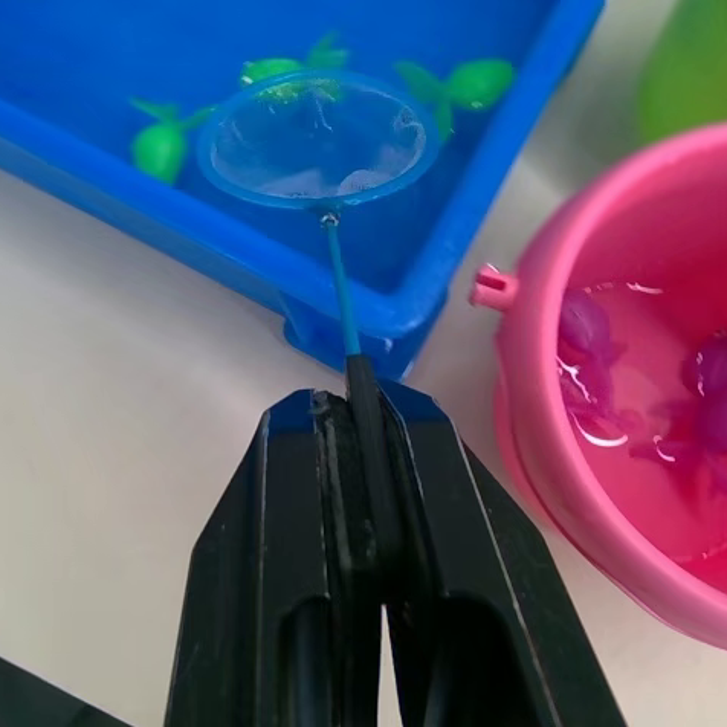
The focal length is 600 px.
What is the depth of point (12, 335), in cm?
23.2
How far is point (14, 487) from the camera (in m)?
0.221
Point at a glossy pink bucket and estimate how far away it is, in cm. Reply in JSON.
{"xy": [683, 607], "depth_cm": 11.3}
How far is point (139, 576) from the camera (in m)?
0.210
